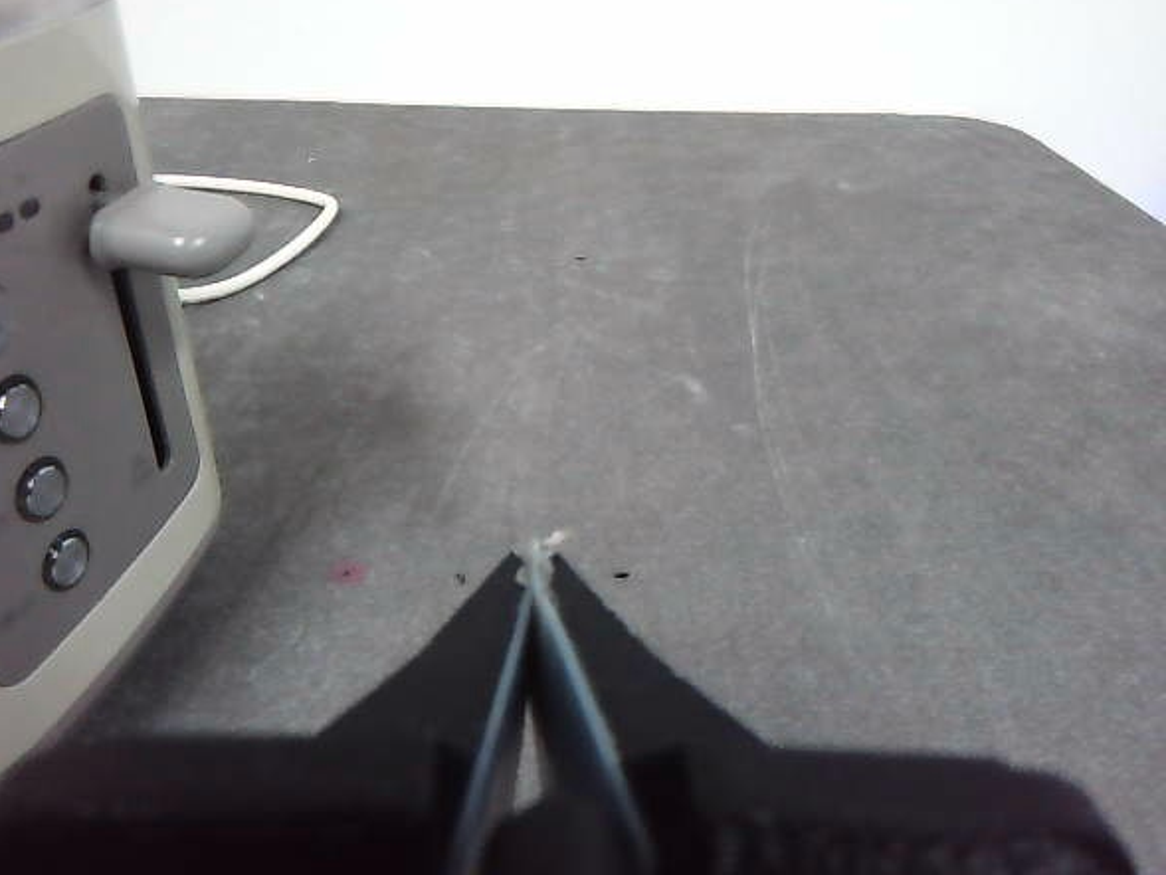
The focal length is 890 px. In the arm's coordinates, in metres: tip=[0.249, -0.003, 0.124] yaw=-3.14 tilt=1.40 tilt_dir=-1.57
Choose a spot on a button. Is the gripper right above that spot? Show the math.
Button: at (14, 408)
Spot straight below the gripper: below the picture
Error right in the picture ≈ -0.108 m
Error up in the picture ≈ 0.052 m
Picture right, in the arm's axes = (cos(yaw), sin(yaw)) = (cos(-3.14), sin(-3.14)) = (-1.000, -0.002)
Picture up, in the arm's axes = (-sin(yaw), cos(yaw)) = (0.002, -1.000)
Move = error right · picture right + error up · picture up = -0.108 · (-1.000, -0.002) + 0.052 · (0.002, -1.000) = (0.108, -0.052) m
Target = tip + move = (0.249, -0.003) + (0.108, -0.052) = (0.357, -0.055) m
Length of the move = √(0.108² + (-0.052)²) = 0.120 m
Lined up (within 0.02 m)? 0.120 ≥ 0.02, so no
